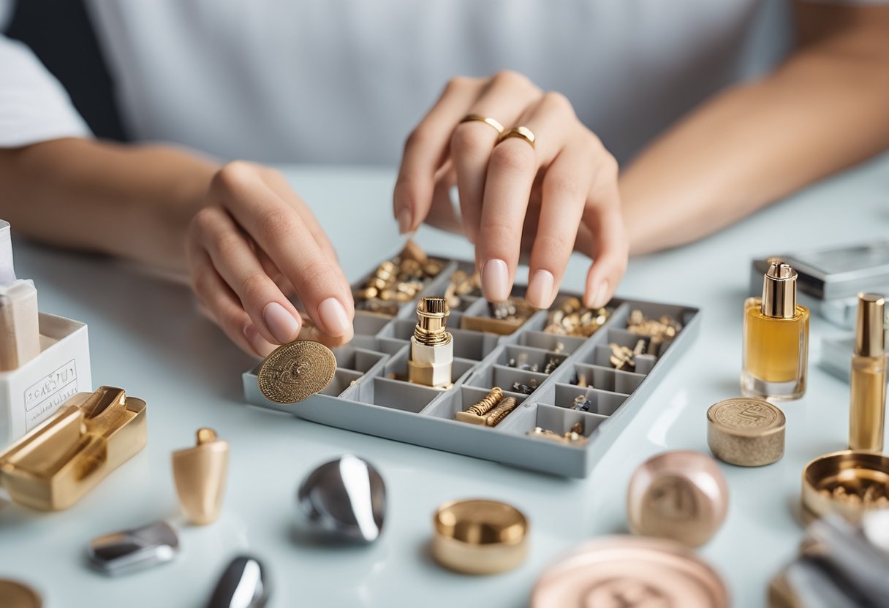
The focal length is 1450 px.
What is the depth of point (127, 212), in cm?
84.4
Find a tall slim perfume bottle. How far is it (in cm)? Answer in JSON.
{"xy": [868, 375], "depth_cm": 59.7}
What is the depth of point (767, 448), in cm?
60.2
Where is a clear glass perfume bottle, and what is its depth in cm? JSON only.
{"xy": [776, 339], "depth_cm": 65.2}
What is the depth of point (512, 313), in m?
0.747
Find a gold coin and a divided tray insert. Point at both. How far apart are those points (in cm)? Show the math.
Gold coin: pixel (296, 372), depth ≈ 64.1 cm
Divided tray insert: pixel (496, 361), depth ≈ 68.5 cm
Difference in the image plane ≈ 9.0 cm
Depth difference = 68.5 - 64.1 = 4.4 cm
Distance = √(difference in the image plane² + depth difference²) = √(9.0² + 4.4²) = 10.0 cm
